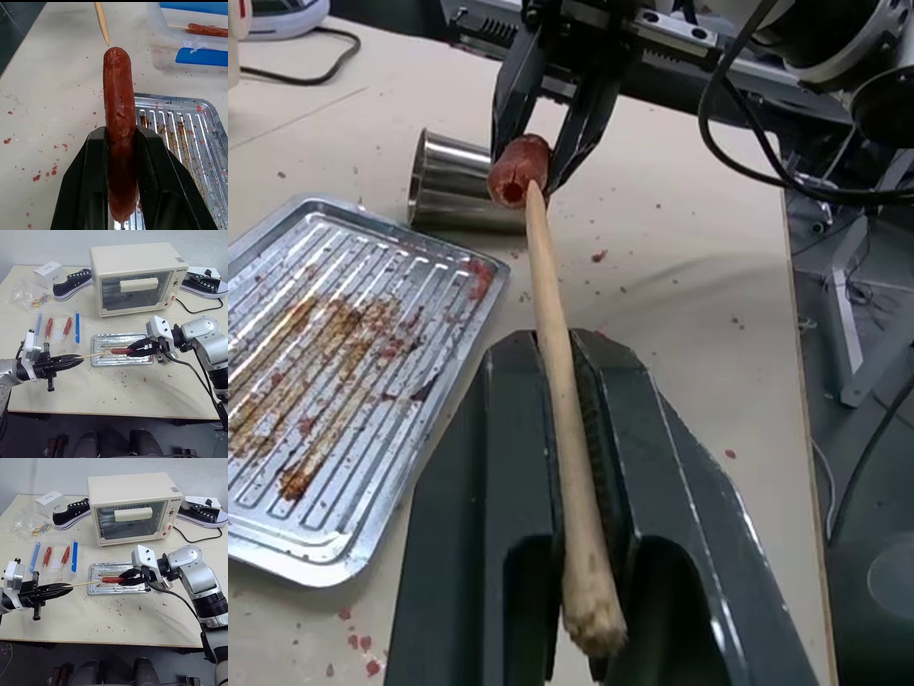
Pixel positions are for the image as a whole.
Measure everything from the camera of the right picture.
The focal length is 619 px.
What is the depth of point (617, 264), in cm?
38.8
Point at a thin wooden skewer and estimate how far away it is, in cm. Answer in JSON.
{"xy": [558, 405], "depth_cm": 7.7}
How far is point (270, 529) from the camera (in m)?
0.21
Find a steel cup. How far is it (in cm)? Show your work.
Position in the image: (454, 184)
Edges: (465, 228), (470, 144)
Apparent size = √((470 - 465)² + (228 - 144)²) = 84 px
Real size ≈ 5.2 cm
Distance from the camera = focal length · real size / apparent size = 619 · 5.2 / 84 = 38.3 cm
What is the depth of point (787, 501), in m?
0.26
